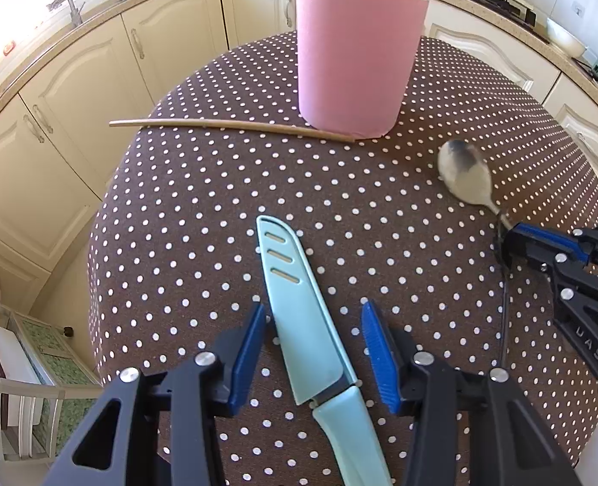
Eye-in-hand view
### The spot at (305, 302) and the spot at (388, 186): which one is nearer to the camera?
The spot at (305, 302), it seems.

### Determine the distance from the spot at (491, 157) to the spot at (177, 377).
Looks like 259 millimetres.

### How far does the camera sit from the spot at (416, 128)?
It's 188 millimetres away.

### What depth does the camera see the spot at (491, 157) at?
Depth: 177 millimetres.

### Camera-to-spot at (177, 377) range?
Depth: 66 millimetres.

### Is distance camera to the spot at (465, 264) smaller than 64 millimetres?
No.

### How far from the camera would you say the spot at (280, 271) is?
About 134 millimetres from the camera.

